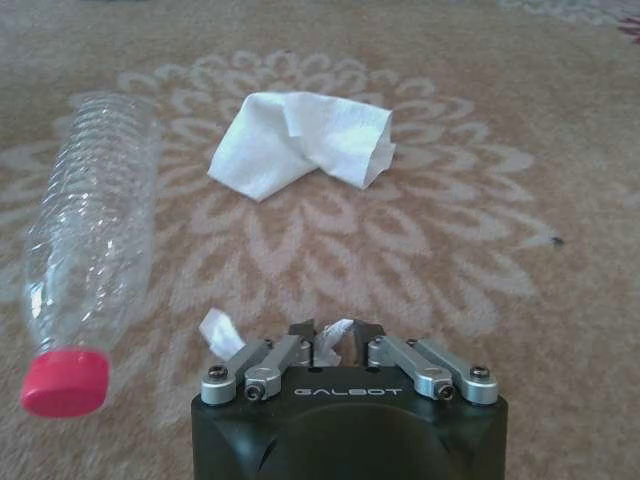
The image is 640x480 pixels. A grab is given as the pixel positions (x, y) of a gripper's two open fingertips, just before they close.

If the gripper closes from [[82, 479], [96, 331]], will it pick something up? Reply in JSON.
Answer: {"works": true}

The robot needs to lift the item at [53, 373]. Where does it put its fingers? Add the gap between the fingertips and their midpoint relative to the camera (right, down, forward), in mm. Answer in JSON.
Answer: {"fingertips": [[55, 454], [110, 349]], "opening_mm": 48, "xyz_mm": [-107, 72, 180]}

